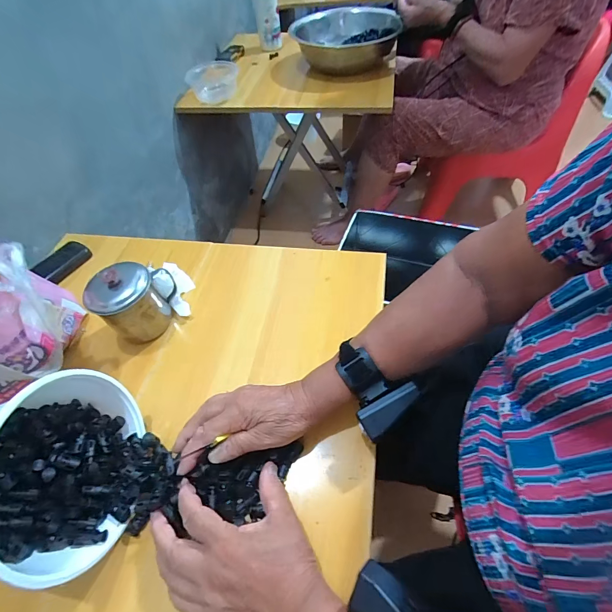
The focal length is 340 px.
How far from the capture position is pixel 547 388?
22.8 cm

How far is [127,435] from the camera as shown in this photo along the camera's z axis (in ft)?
1.24

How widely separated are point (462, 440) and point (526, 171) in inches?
42.40

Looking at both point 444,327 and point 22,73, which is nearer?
point 444,327

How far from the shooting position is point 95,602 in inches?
12.33

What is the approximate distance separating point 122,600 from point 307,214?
1.29 m

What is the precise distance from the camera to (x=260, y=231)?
137.0 centimetres

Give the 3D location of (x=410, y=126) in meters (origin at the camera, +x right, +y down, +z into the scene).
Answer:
(0.296, -0.508, 0.957)

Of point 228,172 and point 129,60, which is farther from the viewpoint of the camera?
point 228,172

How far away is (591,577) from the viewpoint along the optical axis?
19.0 cm

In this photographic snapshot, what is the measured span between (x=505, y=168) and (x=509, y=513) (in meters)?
1.12

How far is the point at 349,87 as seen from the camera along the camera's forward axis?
3.019 ft

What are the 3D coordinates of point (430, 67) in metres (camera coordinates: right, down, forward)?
(0.411, -0.786, 1.111)

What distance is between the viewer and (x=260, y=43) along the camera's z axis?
3.685 ft

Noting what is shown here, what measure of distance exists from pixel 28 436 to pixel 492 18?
1193 millimetres

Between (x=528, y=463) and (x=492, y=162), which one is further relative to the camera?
(x=492, y=162)

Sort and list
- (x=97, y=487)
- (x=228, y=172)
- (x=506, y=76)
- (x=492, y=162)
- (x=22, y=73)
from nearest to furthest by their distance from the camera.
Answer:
(x=97, y=487) < (x=22, y=73) < (x=506, y=76) < (x=492, y=162) < (x=228, y=172)

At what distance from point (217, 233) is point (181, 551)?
1.05m

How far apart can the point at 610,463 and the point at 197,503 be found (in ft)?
1.04

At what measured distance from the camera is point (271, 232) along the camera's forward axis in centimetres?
137.9

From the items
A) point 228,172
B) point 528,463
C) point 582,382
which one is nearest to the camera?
point 582,382

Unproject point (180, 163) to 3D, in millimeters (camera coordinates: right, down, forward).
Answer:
(-372, -423, 1001)

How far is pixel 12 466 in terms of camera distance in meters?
0.31
